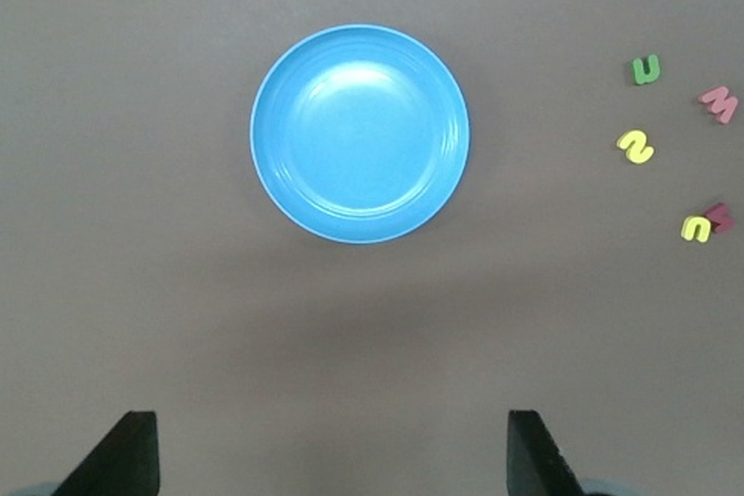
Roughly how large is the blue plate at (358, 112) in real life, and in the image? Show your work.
Actual size ~ 19.6 cm
Edge pixels: (251, 133), (469, 133)
Size in pixels = 469 - 251 = 218 px
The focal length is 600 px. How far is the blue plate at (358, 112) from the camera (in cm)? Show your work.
Distance = focal length * actual size / size in pixels = 600 * 19.6 / 218 = 53.9 cm
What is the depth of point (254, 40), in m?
0.542
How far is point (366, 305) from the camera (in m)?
0.589
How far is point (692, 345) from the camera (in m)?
0.601
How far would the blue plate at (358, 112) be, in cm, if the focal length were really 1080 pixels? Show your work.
Distance = focal length * actual size / size in pixels = 1080 * 19.6 / 218 = 97.1 cm
